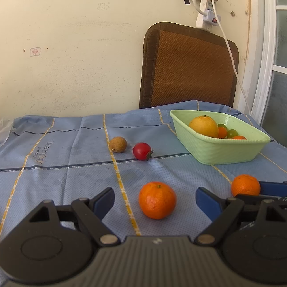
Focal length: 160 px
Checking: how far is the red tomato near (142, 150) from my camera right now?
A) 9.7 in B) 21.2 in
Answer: A
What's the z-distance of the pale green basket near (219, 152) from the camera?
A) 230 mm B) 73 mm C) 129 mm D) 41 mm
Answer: A
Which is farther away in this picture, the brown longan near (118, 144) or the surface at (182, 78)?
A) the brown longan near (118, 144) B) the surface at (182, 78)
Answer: B
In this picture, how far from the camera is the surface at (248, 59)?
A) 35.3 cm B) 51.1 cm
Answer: B
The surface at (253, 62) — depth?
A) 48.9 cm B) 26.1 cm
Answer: A
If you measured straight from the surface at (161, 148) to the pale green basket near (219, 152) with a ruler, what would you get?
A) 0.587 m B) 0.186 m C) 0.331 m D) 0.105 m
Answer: D
